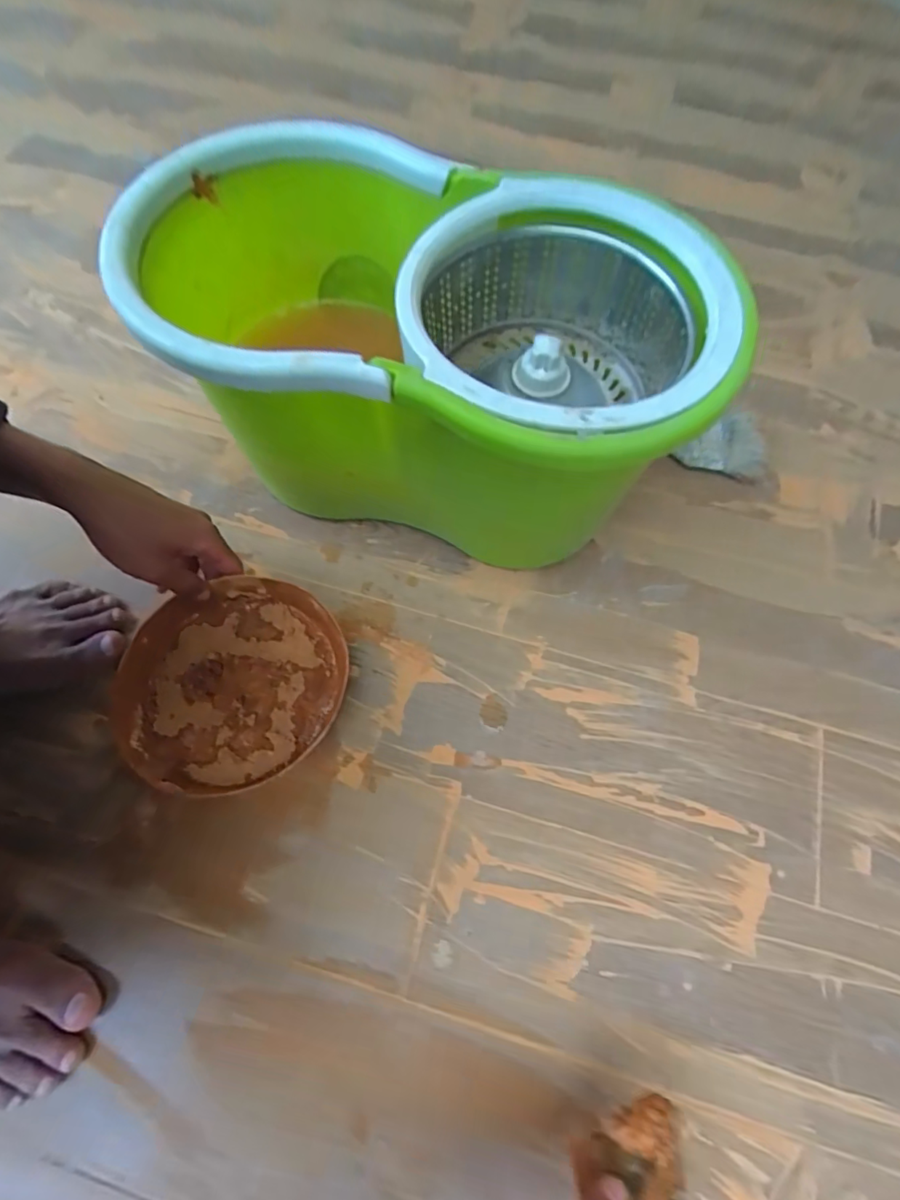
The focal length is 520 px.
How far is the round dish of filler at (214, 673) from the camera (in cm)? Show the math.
Opposite edges: (111, 685), (348, 685)
Actual span ≈ 20.3 cm
Span in pixels = 348 − 111 = 237 px
Depth = focal length × actual span / span in pixels = 520 × 20.3 / 237 = 44.5 cm
